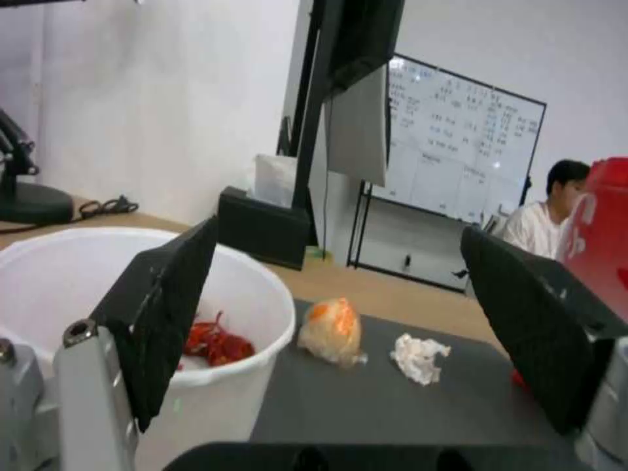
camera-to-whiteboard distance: 10 feet
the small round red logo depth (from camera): not visible
